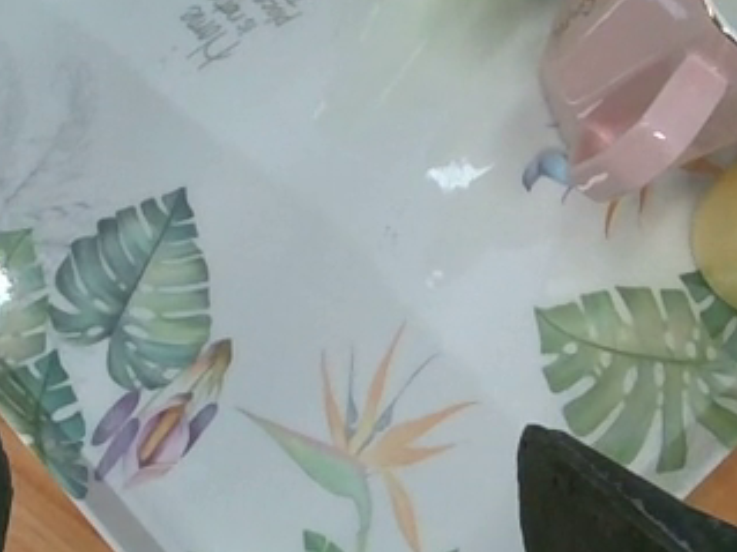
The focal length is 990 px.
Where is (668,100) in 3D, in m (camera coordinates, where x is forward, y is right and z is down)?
(0.277, 0.079, -0.047)

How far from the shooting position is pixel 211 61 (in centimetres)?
35.5

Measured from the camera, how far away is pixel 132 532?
0.317m

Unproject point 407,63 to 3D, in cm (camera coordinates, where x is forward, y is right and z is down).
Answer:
(37.2, 1.3, -7.8)

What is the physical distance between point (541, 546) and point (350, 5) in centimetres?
27.4

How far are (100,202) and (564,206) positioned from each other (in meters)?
0.169

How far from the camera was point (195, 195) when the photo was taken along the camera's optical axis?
0.344 m

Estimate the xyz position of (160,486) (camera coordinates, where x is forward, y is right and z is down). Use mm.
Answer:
(325, -70, 71)

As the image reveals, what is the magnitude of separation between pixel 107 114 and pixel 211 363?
9.5 cm

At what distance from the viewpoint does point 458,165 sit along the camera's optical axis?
0.370m

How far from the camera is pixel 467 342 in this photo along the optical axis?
1.177 ft

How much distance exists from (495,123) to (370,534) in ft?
0.513

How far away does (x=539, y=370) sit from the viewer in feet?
1.194

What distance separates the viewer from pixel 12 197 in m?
0.330

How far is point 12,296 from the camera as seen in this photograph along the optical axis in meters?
0.324

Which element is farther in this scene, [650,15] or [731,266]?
[731,266]

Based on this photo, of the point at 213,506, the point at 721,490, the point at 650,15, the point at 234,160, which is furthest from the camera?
the point at 721,490

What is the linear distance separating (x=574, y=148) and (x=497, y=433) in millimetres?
103

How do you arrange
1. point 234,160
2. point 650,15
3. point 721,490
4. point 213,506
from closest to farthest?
point 650,15, point 213,506, point 234,160, point 721,490

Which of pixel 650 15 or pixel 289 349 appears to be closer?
pixel 650 15

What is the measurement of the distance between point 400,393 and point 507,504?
54 mm

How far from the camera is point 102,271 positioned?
0.332m

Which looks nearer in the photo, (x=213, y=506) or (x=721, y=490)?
(x=213, y=506)
